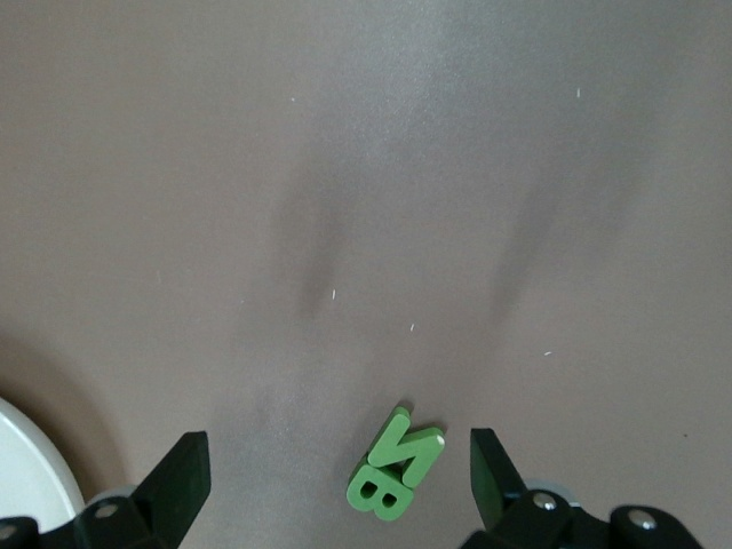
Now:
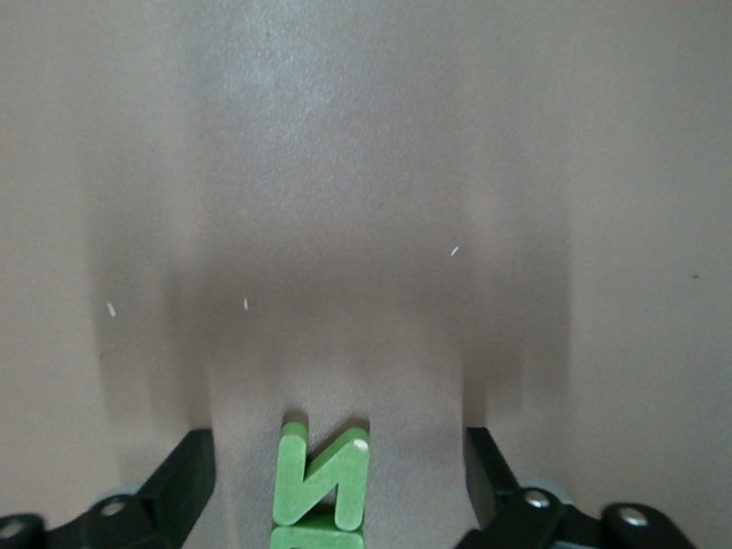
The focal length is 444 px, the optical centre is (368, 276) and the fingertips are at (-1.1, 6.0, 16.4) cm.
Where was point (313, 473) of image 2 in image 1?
[404, 443]
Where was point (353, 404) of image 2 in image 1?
[443, 413]
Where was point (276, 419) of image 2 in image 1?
[395, 401]
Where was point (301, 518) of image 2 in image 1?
[383, 466]
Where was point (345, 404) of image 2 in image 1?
[438, 411]
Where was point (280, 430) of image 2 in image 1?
[393, 409]
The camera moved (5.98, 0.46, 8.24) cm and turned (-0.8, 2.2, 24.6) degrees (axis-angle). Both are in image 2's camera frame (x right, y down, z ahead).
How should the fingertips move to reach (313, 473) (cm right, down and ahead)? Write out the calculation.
Same point in image 1: (404, 443)
Lens distortion: small
With the camera's turn undone = (404, 443) rotated by (0.8, -2.2, -24.6) degrees = (451, 409)
Parallax in x = 451 - 313 = 138 px
Pixels from centre = 451 - 368 = 83 px
Depth = (focal length * move right - pixels from centre * move ahead) / parallax = (444 * 5.98 - 83 * 8.24) / 138 = (2655.12 - 683.92) / 138 = 1971.2 / 138 = 14.3 cm
Right of the camera = (x - centre x) * depth / focal length = (313 - 368) * 14.3 / 444 = -1.8 cm
Down from the camera = (y - centre y) * depth / focal length = (473 - 276) * 14.3 / 444 = 6.3 cm
Offset = (right, down, depth) - fingertips = (-1.8, 6.3, 14.3) - (-1.1, 6.0, 16.4) = (-0.7, 0.3, -2.1) cm
Would closing now pinch that exact spot? yes
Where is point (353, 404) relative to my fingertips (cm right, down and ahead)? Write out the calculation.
Same point in image 1: (443, 413)
Lens distortion: small
With the camera's turn undone = (443, 413) rotated by (0.8, -2.2, -24.6) degrees = (474, 366)
Parallax in x = 474 - 353 = 121 px
Pixels from centre = 474 - 368 = 106 px
Depth = (focal length * move right - pixels from centre * move ahead) / parallax = (444 * 5.98 - 106 * 8.24) / 121 = (2655.12 - 873.44) / 121 = 1781.68 / 121 = 14.7 cm
Right of the camera = (x - centre x) * depth / focal length = (353 - 368) * 14.7 / 444 = -0.5 cm
Down from the camera = (y - centre y) * depth / focal length = (404 - 276) * 14.7 / 444 = 4.2 cm
Offset = (right, down, depth) - fingertips = (-0.5, 4.2, 14.7) - (-1.1, 6.0, 16.4) = (0.6, -1.8, -1.7) cm
Would closing now pinch that exact spot? no
